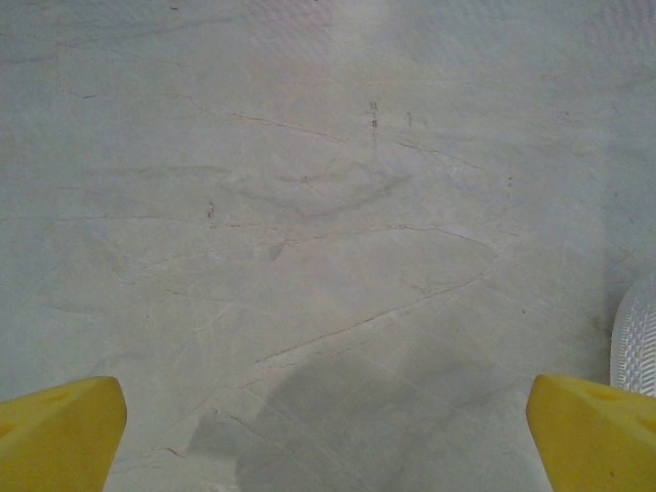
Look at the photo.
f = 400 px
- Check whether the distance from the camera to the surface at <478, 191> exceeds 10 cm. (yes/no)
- Yes.
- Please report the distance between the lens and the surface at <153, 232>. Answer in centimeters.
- 19.2 cm.
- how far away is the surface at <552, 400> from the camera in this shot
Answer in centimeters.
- 8.5 cm.
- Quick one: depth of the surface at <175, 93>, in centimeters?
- 26.3 cm.
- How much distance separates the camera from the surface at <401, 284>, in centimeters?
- 17.7 cm.
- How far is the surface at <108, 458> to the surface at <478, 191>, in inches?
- 7.7 in.
